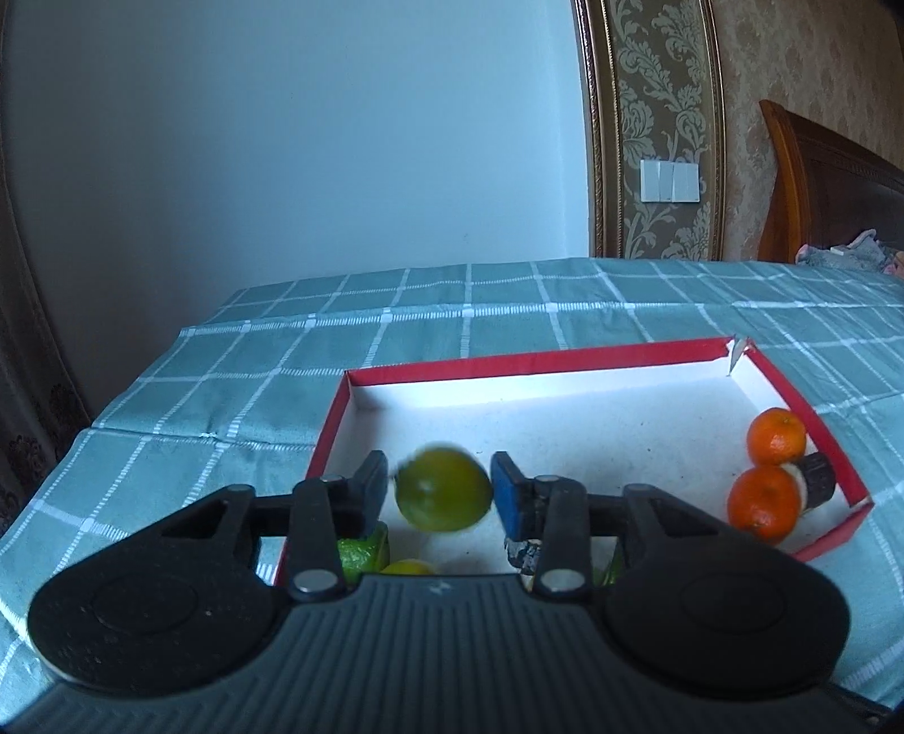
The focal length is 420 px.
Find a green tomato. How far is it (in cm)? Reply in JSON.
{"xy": [444, 490], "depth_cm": 13.4}
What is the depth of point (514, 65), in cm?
66.2
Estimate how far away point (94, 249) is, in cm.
64.2
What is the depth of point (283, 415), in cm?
31.8
